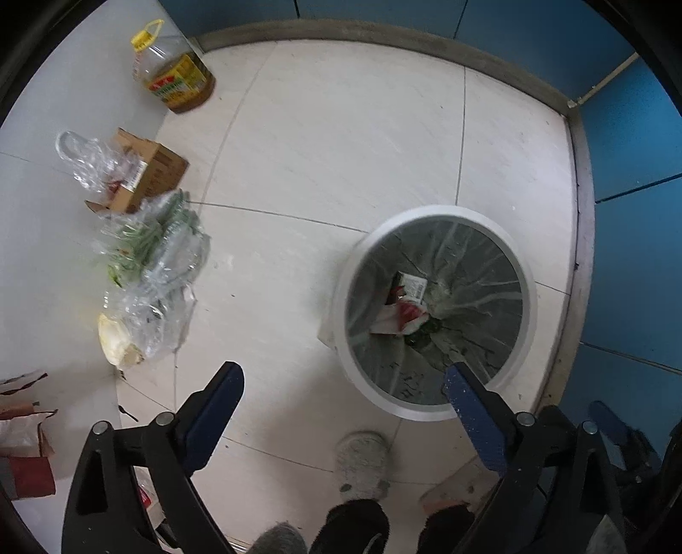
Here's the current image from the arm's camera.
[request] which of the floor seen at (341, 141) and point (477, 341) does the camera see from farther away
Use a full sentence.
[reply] Between point (477, 341) and the floor seen at (341, 141), the one that lies farther from the camera is the floor seen at (341, 141).
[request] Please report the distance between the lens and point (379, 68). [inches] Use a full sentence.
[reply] Seen from the camera, point (379, 68) lies at a depth of 19.8 in.
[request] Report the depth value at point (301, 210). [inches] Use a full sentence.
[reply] From where the picture was taken, point (301, 210) is about 20.8 in away.
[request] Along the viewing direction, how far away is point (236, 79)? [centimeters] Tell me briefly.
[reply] Point (236, 79) is at a depth of 52.5 cm.
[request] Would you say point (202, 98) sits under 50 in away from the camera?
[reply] yes
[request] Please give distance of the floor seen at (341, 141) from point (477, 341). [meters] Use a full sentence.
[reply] distance from the floor seen at (341, 141) to point (477, 341) is roughly 0.488 m
